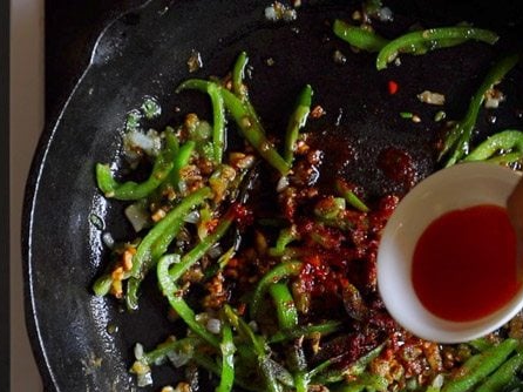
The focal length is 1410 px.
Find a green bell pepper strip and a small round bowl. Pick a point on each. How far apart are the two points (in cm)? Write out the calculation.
Green bell pepper strip: pixel (448, 387), depth ≈ 52.1 cm
Small round bowl: pixel (411, 230), depth ≈ 51.1 cm
Offset in the image plane ≈ 6.0 cm
Depth offset = 52.1 - 51.1 = 1.0 cm
Distance = sqrt(offset in the image plane^2 + depth offset^2) = sqrt(6.0^2 + 1.0^2) = 6.1 cm
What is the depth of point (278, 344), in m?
0.526
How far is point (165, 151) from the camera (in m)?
0.522
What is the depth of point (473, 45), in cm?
52.7
